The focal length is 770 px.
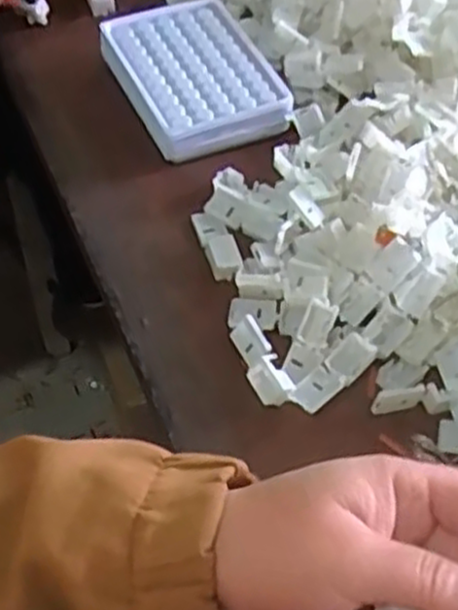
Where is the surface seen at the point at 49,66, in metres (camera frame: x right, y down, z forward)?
(-0.141, -0.183, 0.629)

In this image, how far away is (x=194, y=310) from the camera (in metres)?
0.474

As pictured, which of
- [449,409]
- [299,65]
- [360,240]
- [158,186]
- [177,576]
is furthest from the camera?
[299,65]

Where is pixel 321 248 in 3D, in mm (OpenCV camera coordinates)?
(56, -33, 484)

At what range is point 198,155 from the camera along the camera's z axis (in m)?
0.556

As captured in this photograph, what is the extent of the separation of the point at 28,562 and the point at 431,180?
367mm

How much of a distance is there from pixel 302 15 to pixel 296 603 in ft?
1.618

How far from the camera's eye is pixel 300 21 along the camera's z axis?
2.043ft

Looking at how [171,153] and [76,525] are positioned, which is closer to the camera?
[76,525]

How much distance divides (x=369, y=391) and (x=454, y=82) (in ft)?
0.815

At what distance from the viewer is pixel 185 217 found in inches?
20.33

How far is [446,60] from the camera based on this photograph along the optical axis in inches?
23.60

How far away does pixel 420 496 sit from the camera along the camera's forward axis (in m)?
0.269

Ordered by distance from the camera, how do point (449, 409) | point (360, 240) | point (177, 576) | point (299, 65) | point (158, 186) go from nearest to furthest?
point (177, 576)
point (449, 409)
point (360, 240)
point (158, 186)
point (299, 65)

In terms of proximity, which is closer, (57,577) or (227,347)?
(57,577)

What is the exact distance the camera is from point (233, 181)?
54.1cm

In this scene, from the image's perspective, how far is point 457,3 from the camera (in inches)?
24.87

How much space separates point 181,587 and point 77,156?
0.445 metres

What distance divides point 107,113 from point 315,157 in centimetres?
18.5

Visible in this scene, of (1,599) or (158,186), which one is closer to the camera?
(1,599)

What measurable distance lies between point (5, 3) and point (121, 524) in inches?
18.83

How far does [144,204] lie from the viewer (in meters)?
0.525

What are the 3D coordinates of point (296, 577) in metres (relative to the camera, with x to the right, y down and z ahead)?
(0.023, 0.092, 0.249)
